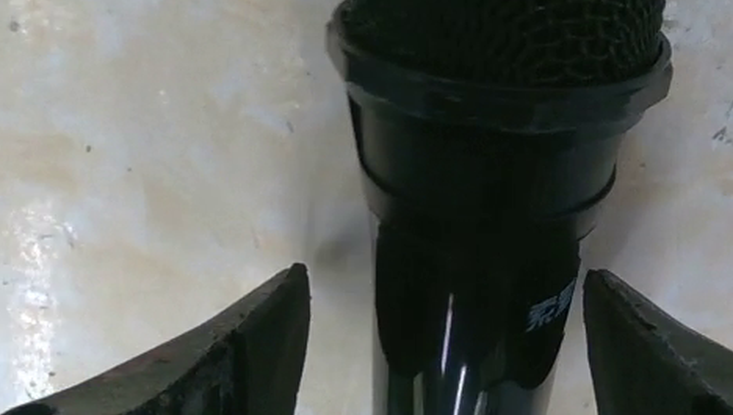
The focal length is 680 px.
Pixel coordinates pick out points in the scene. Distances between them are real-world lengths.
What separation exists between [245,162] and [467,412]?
69 millimetres

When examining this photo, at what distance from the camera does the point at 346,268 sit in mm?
157

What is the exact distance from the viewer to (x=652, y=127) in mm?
128

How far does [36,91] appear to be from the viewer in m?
0.147

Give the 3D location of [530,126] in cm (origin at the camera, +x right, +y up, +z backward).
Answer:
(2.2, 1.1, -8.7)

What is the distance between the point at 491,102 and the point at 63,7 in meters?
0.092

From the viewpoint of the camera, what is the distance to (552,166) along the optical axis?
0.092 m

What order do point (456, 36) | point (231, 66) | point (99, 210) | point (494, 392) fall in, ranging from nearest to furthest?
point (456, 36) → point (494, 392) → point (231, 66) → point (99, 210)

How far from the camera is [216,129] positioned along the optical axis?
144 mm

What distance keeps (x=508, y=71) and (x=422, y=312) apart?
0.139 feet

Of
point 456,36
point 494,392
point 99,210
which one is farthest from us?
point 99,210

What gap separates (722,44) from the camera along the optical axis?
4.64 inches

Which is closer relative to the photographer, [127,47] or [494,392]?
[494,392]

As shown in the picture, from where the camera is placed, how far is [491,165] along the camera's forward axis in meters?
0.091

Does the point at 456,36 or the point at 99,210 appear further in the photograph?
the point at 99,210

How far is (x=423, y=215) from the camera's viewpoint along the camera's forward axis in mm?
100

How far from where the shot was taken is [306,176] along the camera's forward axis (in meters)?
0.147

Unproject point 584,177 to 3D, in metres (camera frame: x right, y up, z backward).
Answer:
(0.032, 0.004, -0.097)

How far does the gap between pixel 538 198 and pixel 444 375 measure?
36mm

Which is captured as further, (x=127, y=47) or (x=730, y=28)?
(x=127, y=47)

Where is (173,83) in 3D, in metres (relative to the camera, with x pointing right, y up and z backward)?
(-0.038, 0.025, -0.141)

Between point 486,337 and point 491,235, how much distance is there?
0.019m
